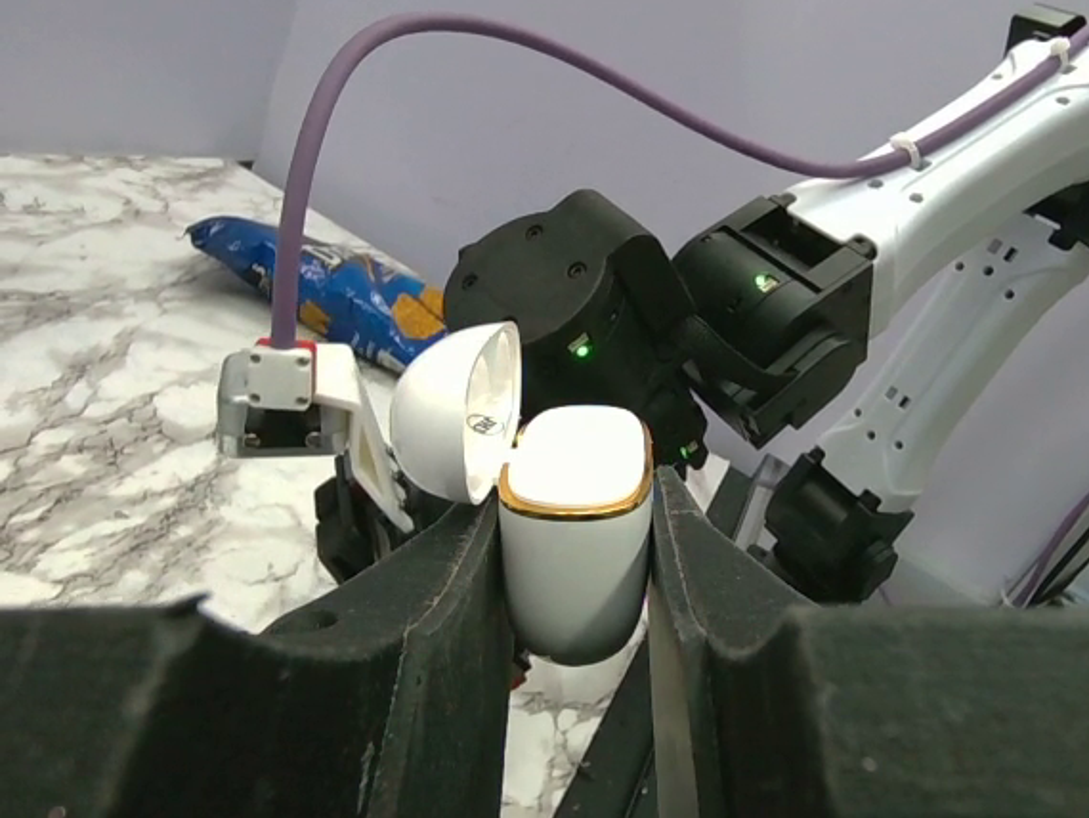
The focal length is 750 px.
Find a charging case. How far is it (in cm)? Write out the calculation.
Position in the image: (570, 474)
Edges: (448, 337), (639, 616)
Span in the image = sqrt((639 - 448)**2 + (616 - 337)**2) = 338 px
Real span ~ 5.3 cm
Distance = focal length * real span / span in the image = 750 * 5.3 / 338 = 11.8 cm
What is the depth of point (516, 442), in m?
0.120
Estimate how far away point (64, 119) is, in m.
0.712
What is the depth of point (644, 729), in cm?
43.6
